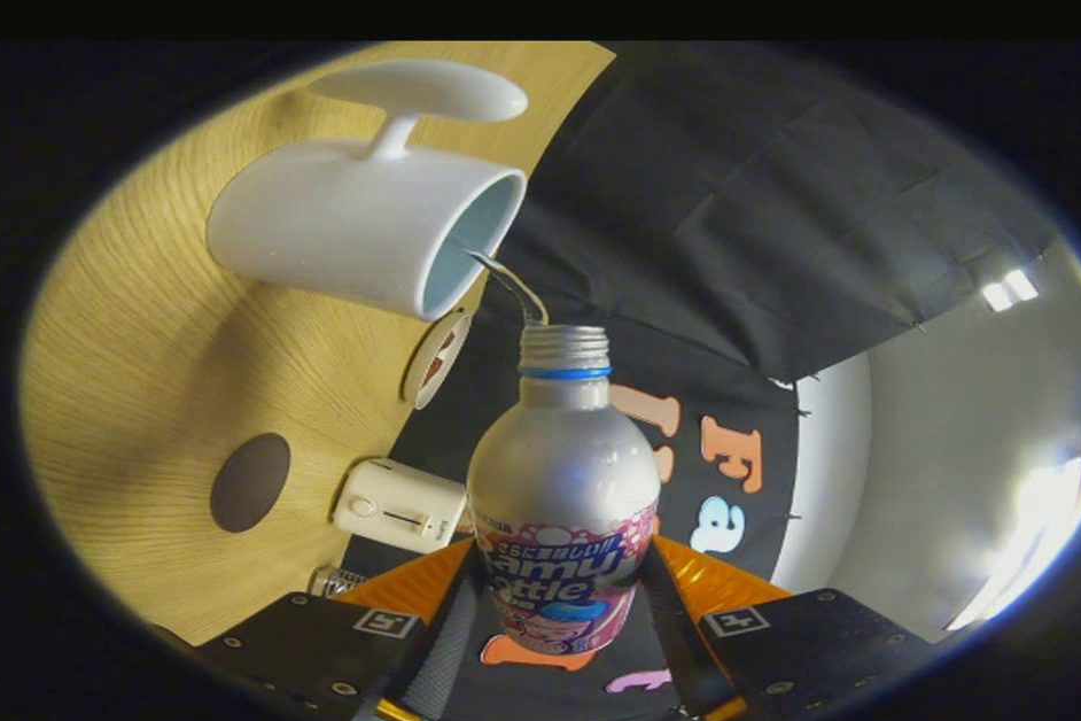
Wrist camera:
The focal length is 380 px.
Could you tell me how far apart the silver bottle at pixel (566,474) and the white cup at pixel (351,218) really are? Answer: 10.0 centimetres.
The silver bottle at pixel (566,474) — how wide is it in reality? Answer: 5.8 centimetres.
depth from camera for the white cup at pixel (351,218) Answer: 7.9 centimetres.
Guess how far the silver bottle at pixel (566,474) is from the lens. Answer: 9.9 centimetres.
